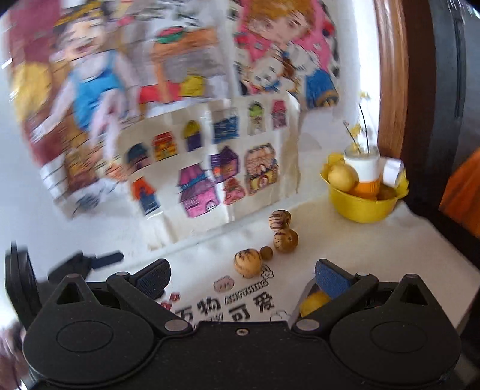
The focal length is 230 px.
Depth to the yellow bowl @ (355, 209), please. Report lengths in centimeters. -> 42.5 centimeters
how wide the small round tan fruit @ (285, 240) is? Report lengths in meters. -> 0.049 meters
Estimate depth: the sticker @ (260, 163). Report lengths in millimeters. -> 454 millimeters
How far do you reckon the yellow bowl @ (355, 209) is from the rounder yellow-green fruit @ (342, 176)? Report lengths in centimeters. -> 7.9 centimeters
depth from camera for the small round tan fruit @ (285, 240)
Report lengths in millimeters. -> 424 millimeters
